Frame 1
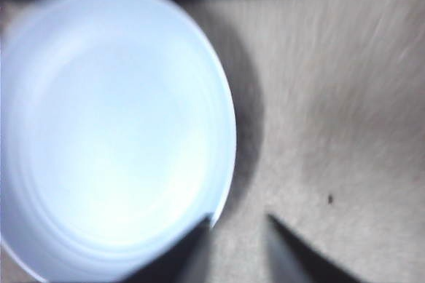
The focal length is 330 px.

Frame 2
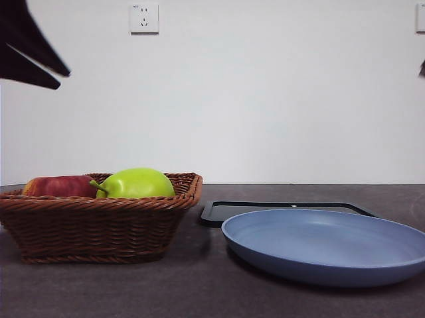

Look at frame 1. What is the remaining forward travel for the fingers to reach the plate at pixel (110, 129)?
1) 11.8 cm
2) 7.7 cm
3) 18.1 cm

1

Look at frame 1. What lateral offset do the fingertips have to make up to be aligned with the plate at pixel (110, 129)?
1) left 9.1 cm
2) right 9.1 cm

1

